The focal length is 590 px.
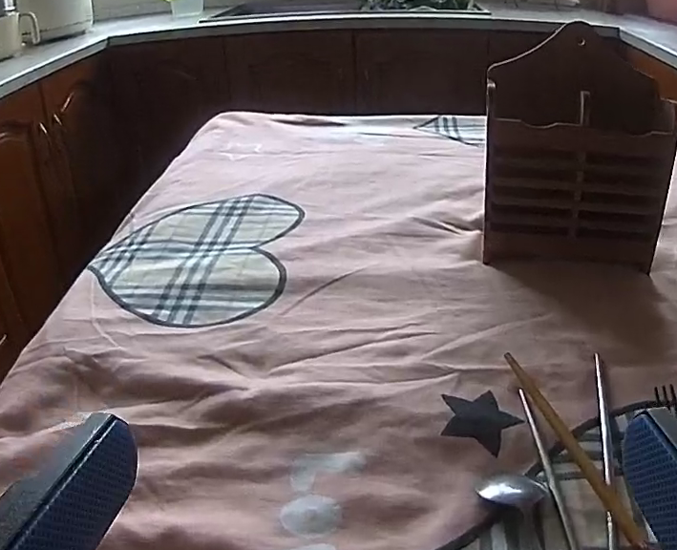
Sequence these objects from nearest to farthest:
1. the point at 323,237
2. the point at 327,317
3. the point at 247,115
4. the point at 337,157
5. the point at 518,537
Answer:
1. the point at 518,537
2. the point at 327,317
3. the point at 323,237
4. the point at 337,157
5. the point at 247,115

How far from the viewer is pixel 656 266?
438mm

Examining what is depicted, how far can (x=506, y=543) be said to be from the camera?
24.4cm

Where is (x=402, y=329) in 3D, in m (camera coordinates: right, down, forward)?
(0.042, 0.036, 0.384)

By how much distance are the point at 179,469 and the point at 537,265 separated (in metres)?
0.306

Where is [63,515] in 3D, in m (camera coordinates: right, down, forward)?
(-0.045, 0.039, 0.083)

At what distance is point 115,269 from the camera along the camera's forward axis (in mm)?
468

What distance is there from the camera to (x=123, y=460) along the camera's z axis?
0.105 metres

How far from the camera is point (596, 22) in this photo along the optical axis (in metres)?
1.409

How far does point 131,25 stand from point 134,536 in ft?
5.885

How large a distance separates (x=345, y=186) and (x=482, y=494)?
1.265 feet

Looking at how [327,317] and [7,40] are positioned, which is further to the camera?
[7,40]

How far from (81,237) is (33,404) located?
50.51 inches

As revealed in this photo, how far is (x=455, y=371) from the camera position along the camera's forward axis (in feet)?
1.124

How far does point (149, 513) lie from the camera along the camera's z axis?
0.874 feet

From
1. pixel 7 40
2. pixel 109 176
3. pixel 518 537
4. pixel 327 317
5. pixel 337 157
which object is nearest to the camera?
pixel 518 537

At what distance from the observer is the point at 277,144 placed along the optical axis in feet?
2.331

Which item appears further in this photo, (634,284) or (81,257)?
(81,257)

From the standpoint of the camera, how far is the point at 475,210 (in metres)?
0.535

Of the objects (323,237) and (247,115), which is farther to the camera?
(247,115)

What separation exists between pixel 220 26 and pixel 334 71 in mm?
337

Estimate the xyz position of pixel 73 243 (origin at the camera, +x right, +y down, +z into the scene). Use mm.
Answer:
(-702, -78, 1447)

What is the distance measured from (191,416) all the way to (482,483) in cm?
16.4
